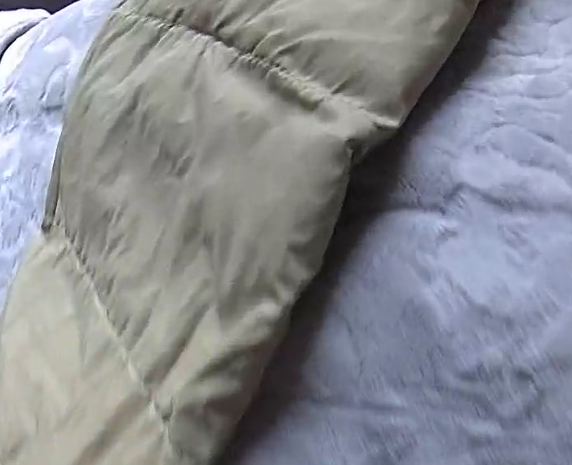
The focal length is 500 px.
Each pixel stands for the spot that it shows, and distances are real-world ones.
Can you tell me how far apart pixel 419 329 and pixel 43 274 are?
0.449 feet

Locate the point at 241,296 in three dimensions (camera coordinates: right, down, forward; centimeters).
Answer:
(-1.0, 1.4, 10.9)

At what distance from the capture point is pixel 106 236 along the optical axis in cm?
14.7

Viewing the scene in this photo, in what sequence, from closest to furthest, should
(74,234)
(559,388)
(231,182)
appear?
(559,388), (231,182), (74,234)

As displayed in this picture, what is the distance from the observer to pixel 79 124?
172mm

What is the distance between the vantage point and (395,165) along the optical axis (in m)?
0.116

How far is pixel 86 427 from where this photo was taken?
0.127 metres

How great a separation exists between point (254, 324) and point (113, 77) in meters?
0.104

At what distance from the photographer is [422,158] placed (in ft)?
0.368

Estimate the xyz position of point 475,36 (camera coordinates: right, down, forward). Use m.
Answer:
(0.049, -0.051, 0.115)

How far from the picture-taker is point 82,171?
0.546ft

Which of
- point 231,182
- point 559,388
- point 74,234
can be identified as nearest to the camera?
point 559,388

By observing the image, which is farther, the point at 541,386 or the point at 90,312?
the point at 90,312

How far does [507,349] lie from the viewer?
8.9cm

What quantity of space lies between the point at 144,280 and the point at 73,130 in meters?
0.084

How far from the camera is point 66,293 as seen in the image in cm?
15.5

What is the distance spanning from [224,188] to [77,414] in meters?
0.080

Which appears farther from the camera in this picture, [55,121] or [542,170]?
[55,121]

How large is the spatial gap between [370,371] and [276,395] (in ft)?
0.088

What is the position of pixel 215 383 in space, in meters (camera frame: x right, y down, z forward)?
(-0.015, 0.033, 0.106)

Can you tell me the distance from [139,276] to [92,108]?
0.236ft

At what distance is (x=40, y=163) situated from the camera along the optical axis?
210mm

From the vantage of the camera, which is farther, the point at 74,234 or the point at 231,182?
the point at 74,234
